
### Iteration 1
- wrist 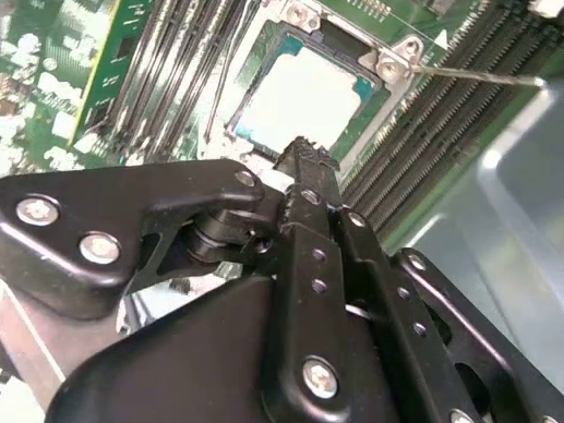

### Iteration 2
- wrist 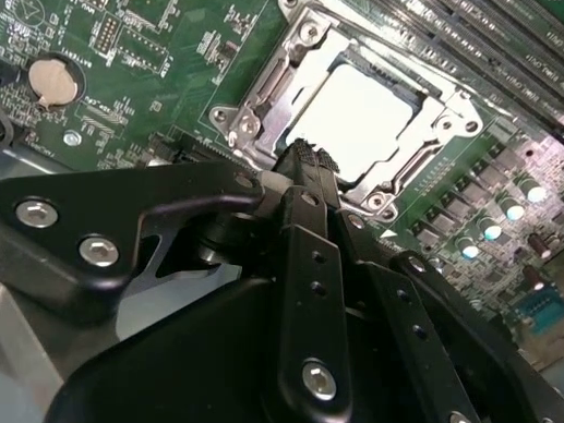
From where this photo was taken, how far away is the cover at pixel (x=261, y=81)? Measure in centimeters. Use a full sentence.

The distance between the lens and the cover at pixel (x=261, y=81) is 17.2 centimeters.

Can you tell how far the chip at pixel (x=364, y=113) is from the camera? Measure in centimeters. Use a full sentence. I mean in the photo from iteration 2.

Seen from the camera, the chip at pixel (x=364, y=113) lies at a depth of 17.7 centimeters.

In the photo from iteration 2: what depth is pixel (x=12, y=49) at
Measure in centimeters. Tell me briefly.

Looking through the camera, pixel (x=12, y=49) is about 17.2 centimeters away.

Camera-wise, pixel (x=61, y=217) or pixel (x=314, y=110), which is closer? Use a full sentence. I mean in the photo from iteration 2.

Of pixel (x=61, y=217) and pixel (x=314, y=110), nearest the camera position is pixel (x=61, y=217).

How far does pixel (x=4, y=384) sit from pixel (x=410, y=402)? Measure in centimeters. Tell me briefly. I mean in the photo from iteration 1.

Going straight from pixel (x=410, y=402) to pixel (x=4, y=384) covers 25.4 centimeters.

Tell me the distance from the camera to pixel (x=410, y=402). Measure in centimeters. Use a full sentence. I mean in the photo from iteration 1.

From where the picture was taken, pixel (x=410, y=402) is about 7.2 centimeters away.

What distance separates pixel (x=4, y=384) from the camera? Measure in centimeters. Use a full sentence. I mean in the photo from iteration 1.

As far as I can tell, pixel (x=4, y=384) is 24.2 centimeters from the camera.

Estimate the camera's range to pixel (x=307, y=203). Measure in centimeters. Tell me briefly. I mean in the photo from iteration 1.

The camera depth at pixel (x=307, y=203) is 12.0 centimeters.

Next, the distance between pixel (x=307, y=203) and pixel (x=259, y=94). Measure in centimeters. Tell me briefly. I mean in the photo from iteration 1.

The distance of pixel (x=307, y=203) from pixel (x=259, y=94) is about 8.9 centimeters.

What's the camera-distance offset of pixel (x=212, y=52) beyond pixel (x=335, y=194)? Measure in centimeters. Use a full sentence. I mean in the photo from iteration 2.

The offset in depth of pixel (x=212, y=52) relative to pixel (x=335, y=194) is 3.6 centimeters.

